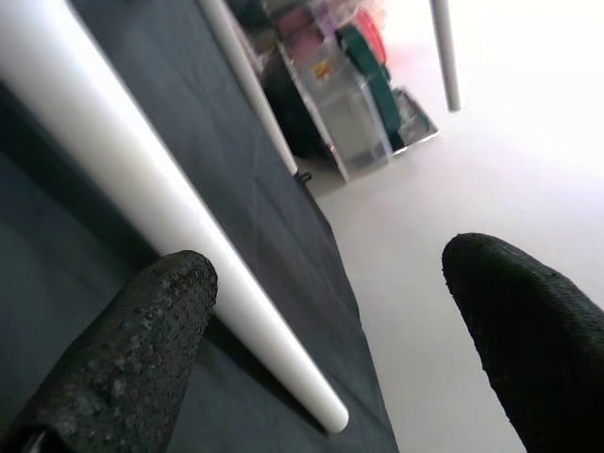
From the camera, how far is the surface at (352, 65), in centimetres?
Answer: 96.1 cm
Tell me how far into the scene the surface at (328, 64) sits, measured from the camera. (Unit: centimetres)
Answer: 100.3 cm
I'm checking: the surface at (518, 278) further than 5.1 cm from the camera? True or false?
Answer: true
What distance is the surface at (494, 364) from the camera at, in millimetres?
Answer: 80 mm
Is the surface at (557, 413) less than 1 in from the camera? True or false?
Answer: false
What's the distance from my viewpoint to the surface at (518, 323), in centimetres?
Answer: 7.2 cm
